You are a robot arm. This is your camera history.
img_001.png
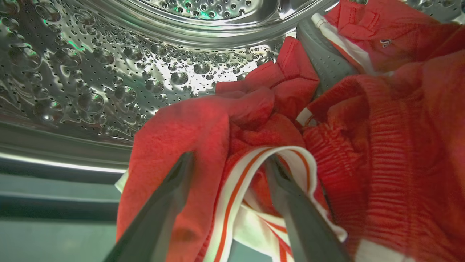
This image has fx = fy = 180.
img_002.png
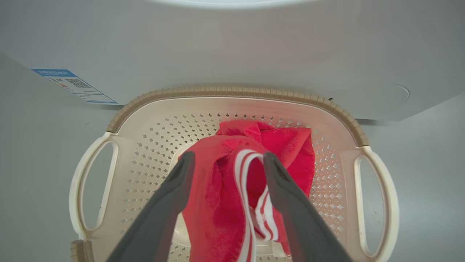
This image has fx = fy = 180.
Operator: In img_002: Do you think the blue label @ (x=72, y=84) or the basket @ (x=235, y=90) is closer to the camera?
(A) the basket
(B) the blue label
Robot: A
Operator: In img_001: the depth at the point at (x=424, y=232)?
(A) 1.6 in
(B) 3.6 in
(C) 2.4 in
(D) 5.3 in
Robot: C
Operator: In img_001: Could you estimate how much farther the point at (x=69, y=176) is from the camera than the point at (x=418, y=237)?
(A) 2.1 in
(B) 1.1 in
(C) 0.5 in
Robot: A
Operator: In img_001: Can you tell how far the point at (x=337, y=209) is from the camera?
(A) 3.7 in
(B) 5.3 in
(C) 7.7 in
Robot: A
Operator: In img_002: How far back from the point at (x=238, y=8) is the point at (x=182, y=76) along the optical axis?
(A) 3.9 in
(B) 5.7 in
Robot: A
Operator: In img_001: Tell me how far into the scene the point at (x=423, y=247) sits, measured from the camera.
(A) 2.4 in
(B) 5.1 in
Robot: A
